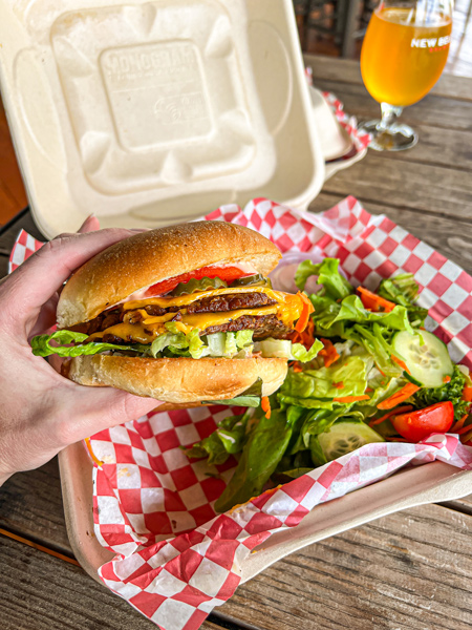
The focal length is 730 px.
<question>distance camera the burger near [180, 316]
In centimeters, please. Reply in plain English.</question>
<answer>Around 32 centimeters.</answer>
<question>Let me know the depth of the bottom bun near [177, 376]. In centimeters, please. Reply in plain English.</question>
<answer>I'd say 31 centimeters.</answer>
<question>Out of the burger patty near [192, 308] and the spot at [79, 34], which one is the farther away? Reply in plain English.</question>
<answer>The spot at [79, 34] is farther.</answer>
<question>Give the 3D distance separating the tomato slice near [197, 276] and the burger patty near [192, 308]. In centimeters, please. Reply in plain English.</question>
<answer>That's roughly 2 centimeters.</answer>
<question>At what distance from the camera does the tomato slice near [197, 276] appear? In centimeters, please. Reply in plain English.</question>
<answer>Maybe 34 centimeters.</answer>
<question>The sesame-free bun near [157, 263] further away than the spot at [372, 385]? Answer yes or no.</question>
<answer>No</answer>
